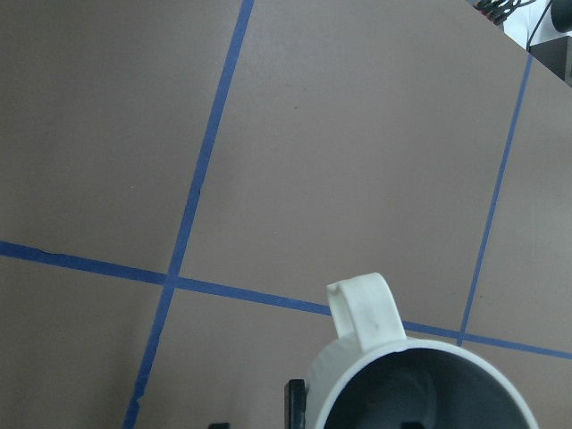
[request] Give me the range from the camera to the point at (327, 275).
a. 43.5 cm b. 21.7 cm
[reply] a.
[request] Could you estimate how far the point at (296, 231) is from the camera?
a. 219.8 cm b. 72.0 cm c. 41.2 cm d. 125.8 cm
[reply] c.
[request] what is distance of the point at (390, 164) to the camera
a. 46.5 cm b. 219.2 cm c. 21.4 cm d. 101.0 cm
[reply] a.
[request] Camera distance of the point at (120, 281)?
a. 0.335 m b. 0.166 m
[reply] a.
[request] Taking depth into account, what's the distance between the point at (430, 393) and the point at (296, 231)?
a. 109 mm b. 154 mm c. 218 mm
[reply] c.
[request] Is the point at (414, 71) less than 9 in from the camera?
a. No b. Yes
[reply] a.
